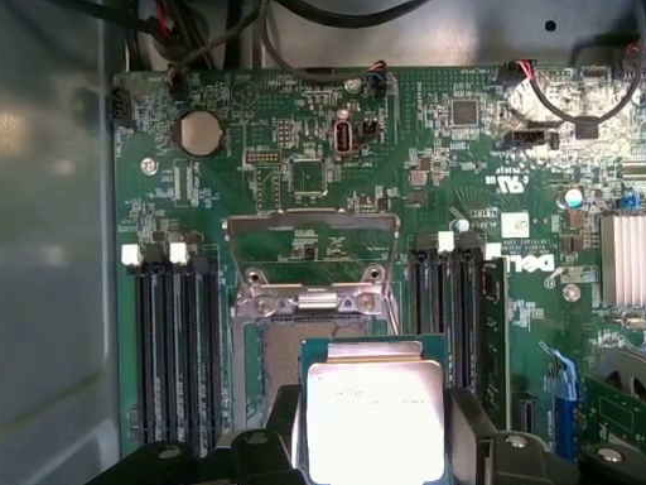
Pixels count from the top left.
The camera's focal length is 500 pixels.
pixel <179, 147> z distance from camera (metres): 0.229
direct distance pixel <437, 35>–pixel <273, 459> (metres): 0.220
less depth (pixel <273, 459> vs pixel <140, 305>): pixel <273, 459>
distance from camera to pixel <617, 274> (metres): 0.221
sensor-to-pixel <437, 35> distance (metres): 0.247
